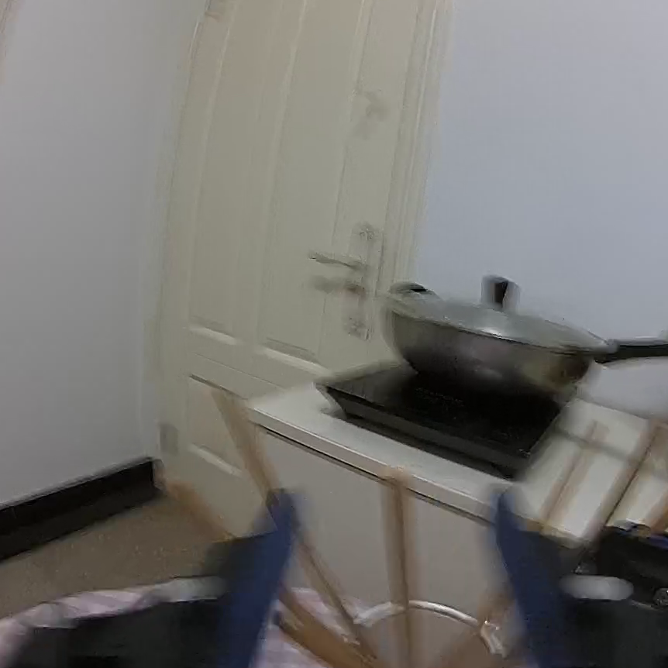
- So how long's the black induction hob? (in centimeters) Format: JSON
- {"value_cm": 26.2}
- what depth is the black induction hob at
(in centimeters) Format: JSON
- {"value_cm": 52.7}
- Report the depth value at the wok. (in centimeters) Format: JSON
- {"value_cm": 55.0}
